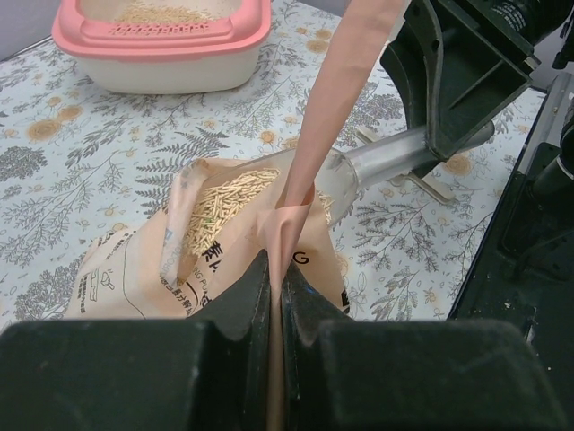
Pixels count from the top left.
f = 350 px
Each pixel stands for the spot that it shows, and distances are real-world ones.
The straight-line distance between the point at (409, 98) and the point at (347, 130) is eight inches.
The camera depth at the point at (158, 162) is seventeen inches.
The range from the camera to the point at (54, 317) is thirteen inches.
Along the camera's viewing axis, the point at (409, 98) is eleven inches out.
